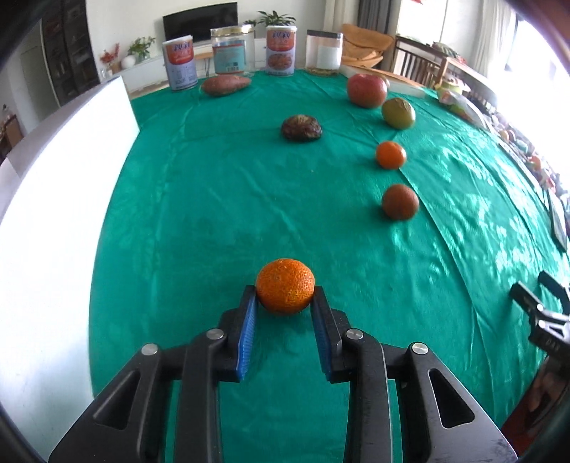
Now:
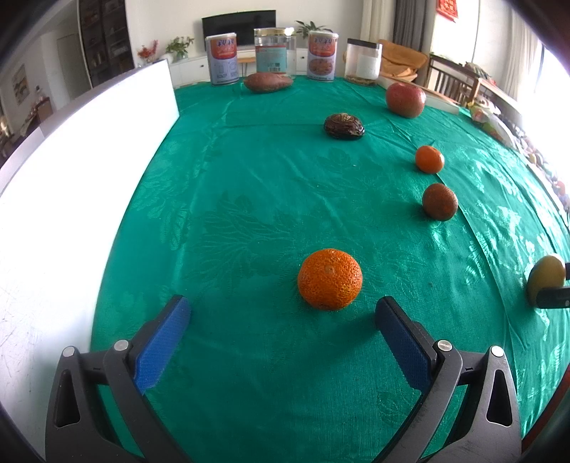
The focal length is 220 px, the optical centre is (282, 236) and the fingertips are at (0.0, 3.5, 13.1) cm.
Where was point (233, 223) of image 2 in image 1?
[197, 247]
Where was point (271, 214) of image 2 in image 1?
[232, 235]
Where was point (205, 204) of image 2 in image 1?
[170, 230]
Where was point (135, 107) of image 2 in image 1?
[93, 135]
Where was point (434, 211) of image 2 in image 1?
[394, 213]
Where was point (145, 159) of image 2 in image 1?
[111, 184]
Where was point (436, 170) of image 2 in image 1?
[398, 166]
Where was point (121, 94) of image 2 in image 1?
[84, 121]
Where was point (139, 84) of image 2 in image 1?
[99, 107]
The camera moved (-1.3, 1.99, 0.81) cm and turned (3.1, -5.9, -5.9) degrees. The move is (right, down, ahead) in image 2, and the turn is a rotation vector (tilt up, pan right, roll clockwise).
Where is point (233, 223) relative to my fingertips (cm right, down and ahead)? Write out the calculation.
Same point in image 1: (197, 247)
Lens distortion: small
Without the rotation = (197, 247) rotated by (-3.1, 5.9, 5.9) degrees = (221, 251)
Disparity in y = 251 - 223 = 28 px
Pixels from centre = 251 - 236 = 15 px
Depth = (focal length * move down - pixels from centre * move ahead) / disparity = (220 * 1.99 - 15 * 0.81) / 28 = (437.8 - 12.15) / 28 = 425.65 / 28 = 15.2 cm
Right of the camera = (x - centre x) * depth / focal length = (233 - 282) * 15.2 / 220 = -3.4 cm
Down from the camera = (y - centre y) * depth / focal length = (223 - 236) * 15.2 / 220 = -0.9 cm
From the fingertips = (right, down, depth) - fingertips = (-3.4, -0.9, 15.2) - (0.0, 3.5, 13.1) = (-3.4, -4.4, 2.1) cm
Between the fingers? no
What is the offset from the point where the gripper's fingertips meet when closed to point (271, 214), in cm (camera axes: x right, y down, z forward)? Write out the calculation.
Same point in image 1: (232, 235)
Lens distortion: small
Without the rotation = (232, 235) rotated by (-3.1, 5.9, 5.9) degrees = (255, 243)
Disparity in y = 243 - 214 = 29 px
Pixels from centre = 243 - 236 = 7 px
Depth = (focal length * move down - pixels from centre * move ahead) / disparity = (220 * 1.99 - 7 * 0.81) / 29 = (437.8 - 5.67) / 29 = 432.13 / 29 = 14.9 cm
Right of the camera = (x - centre x) * depth / focal length = (271 - 282) * 14.9 / 220 = -0.7 cm
Down from the camera = (y - centre y) * depth / focal length = (214 - 236) * 14.9 / 220 = -1.5 cm
From the fingertips = (right, down, depth) - fingertips = (-0.7, -1.5, 14.9) - (0.0, 3.5, 13.1) = (-0.7, -5.0, 1.8) cm
Between the fingers? no
